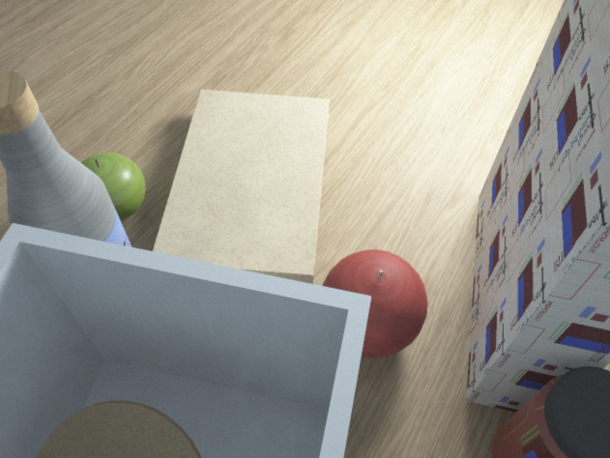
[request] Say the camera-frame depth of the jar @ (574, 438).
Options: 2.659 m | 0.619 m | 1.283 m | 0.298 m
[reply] 0.298 m
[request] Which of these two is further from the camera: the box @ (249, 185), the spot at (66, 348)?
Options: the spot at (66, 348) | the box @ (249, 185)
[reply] the box @ (249, 185)
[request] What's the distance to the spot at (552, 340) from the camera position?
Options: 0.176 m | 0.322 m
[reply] 0.322 m
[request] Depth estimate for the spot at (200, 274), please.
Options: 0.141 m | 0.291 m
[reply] 0.291 m
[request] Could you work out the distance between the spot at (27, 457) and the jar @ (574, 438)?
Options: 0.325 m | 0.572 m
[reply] 0.325 m
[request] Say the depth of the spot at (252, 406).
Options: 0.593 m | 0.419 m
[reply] 0.419 m
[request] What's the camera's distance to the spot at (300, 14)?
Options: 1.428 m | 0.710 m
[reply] 0.710 m
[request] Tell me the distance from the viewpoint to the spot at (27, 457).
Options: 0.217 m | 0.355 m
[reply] 0.355 m
